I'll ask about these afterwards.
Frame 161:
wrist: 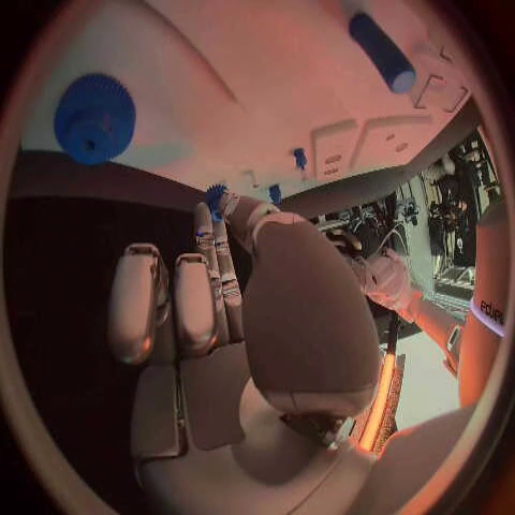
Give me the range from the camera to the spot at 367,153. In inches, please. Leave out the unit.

6.3

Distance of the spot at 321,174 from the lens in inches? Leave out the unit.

8.5

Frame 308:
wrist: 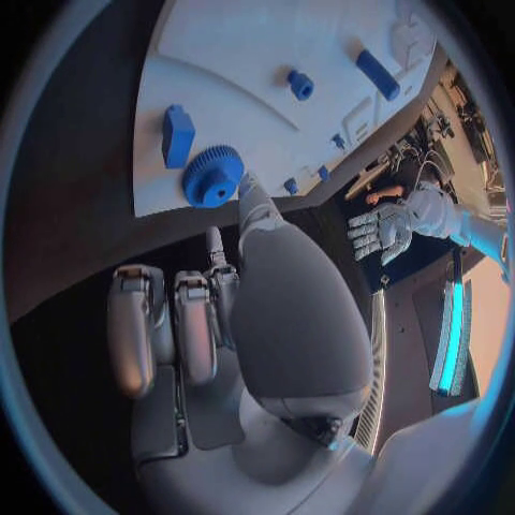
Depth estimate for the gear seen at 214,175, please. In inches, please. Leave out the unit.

4.4

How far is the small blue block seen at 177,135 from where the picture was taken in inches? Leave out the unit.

2.1

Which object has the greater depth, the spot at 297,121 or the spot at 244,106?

spot at 297,121

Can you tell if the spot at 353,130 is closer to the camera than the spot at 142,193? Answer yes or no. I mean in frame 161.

yes

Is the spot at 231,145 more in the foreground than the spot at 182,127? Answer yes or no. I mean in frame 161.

no

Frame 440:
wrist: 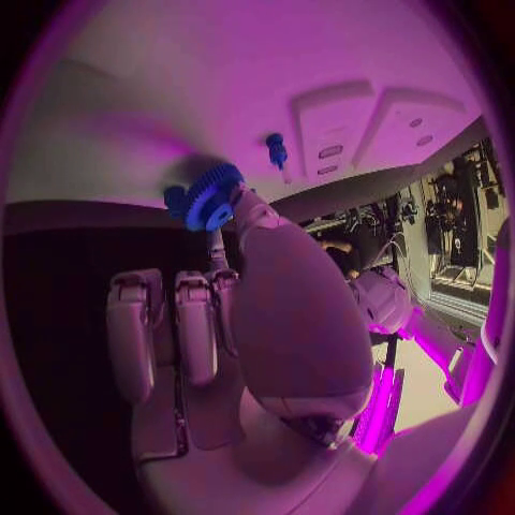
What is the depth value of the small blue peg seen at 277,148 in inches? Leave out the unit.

4.0

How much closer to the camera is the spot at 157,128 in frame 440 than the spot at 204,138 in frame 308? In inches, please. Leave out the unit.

1.2

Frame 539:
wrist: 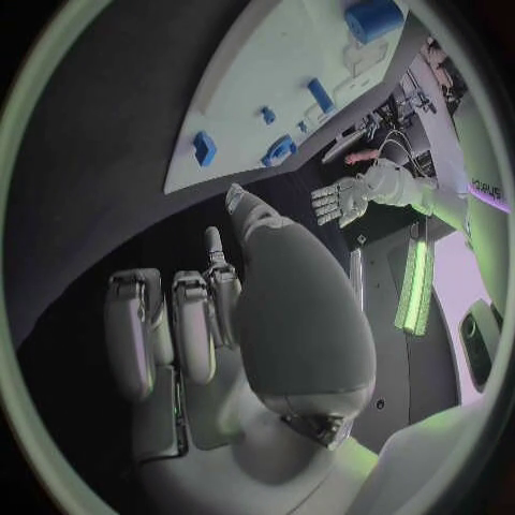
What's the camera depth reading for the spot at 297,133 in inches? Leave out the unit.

11.4

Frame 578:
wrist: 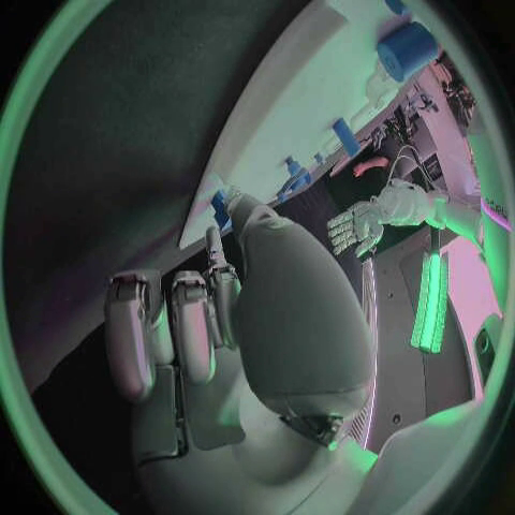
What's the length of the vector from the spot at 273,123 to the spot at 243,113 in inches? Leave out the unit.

0.7

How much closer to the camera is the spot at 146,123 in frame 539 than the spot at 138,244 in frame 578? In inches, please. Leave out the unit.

1.1

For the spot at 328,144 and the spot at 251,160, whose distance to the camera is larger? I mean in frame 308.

spot at 328,144

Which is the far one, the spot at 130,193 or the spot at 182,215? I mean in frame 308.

spot at 182,215

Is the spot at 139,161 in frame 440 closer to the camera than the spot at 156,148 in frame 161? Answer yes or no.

yes

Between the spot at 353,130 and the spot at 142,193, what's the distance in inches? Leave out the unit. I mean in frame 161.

11.0

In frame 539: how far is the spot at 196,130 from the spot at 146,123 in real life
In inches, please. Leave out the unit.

2.1

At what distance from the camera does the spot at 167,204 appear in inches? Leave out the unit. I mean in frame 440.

4.9

